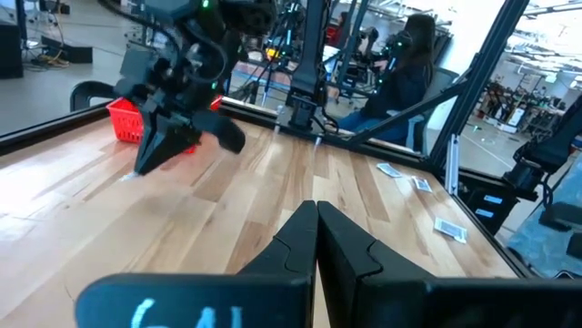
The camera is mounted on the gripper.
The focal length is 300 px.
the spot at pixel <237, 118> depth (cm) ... 77
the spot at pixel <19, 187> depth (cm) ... 33
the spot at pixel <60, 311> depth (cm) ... 23
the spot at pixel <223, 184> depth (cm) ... 46
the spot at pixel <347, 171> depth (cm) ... 64
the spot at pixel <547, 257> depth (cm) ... 149
